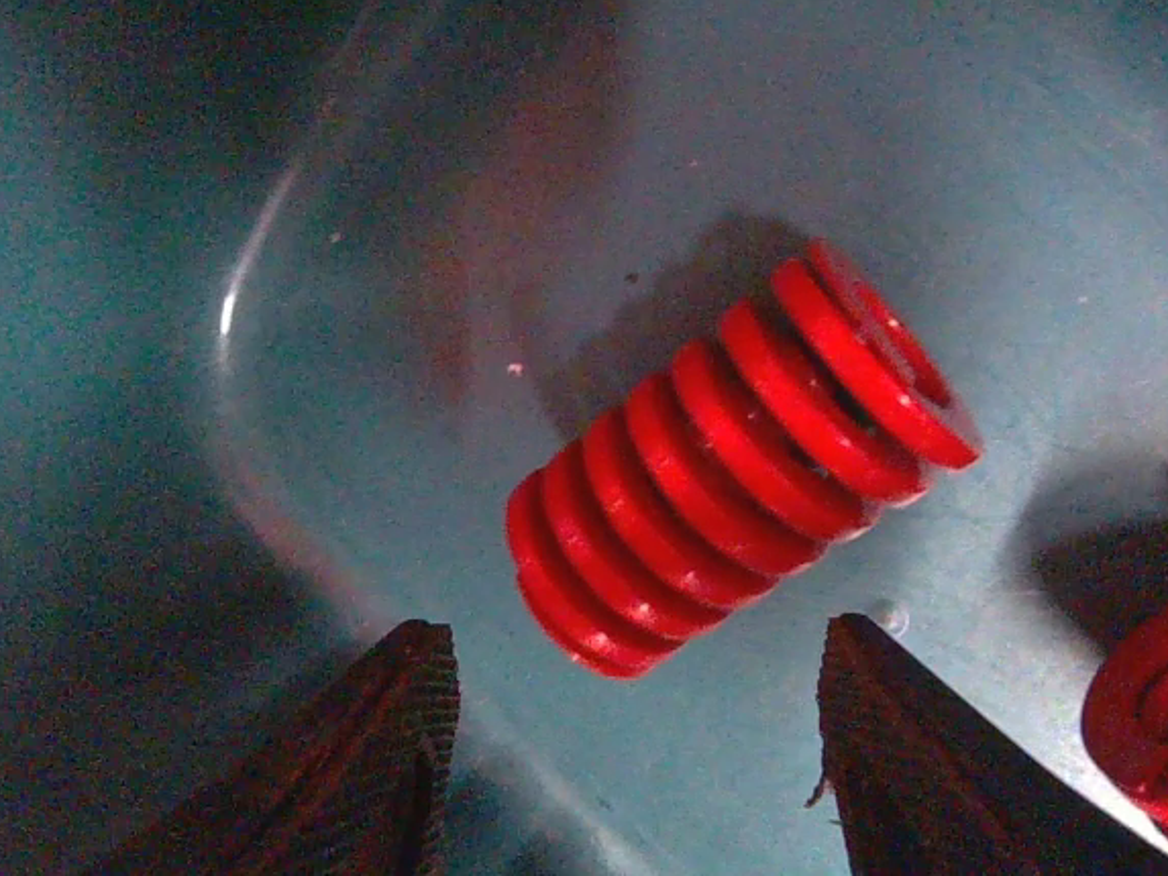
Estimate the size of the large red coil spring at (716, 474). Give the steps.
Real span ≈ 5.6 cm
Edges: (528, 607), (913, 337)
Span in the image = √((913 - 528)² + (607 - 337)²) = 470 px
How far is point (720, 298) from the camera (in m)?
0.106
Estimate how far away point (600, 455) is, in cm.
9.1
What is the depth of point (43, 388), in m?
0.108
